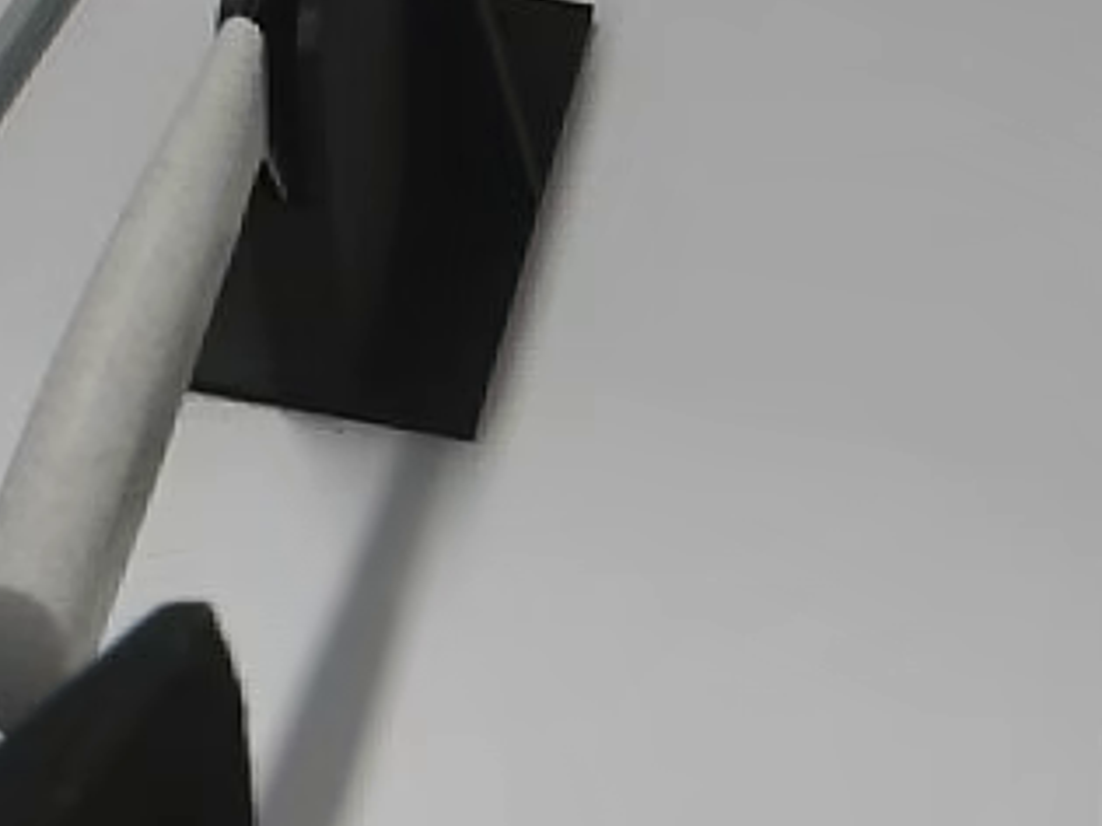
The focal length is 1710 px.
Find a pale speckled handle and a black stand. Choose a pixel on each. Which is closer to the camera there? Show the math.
Pale speckled handle: pixel (113, 383), depth ≈ 27.4 cm
Black stand: pixel (400, 75), depth ≈ 40.0 cm
Depths: 27.4 < 40.0
Closer to the camera: pale speckled handle
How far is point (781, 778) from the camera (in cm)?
37.5
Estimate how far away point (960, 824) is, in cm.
37.3
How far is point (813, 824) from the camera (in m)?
0.369
